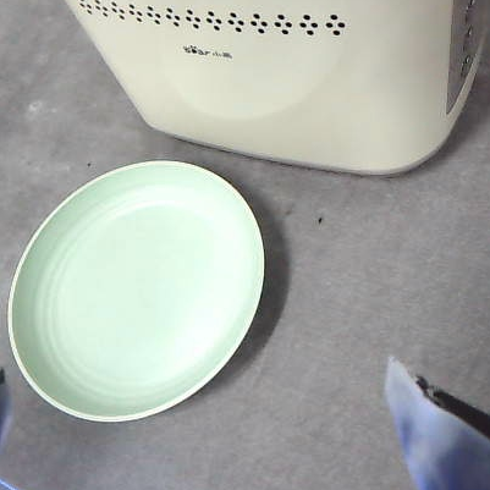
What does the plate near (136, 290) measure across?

7.9 inches

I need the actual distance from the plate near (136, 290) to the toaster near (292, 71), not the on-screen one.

7.6 inches

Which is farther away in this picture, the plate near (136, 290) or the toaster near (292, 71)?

the plate

